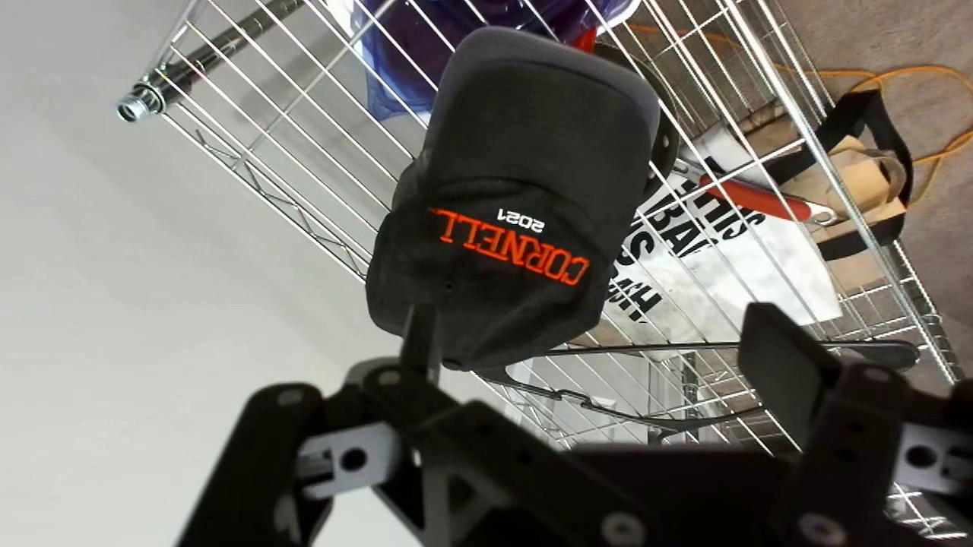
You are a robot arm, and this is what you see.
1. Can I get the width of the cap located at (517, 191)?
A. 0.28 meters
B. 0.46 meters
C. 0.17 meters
C
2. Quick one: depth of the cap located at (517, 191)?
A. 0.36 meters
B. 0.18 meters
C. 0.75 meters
A
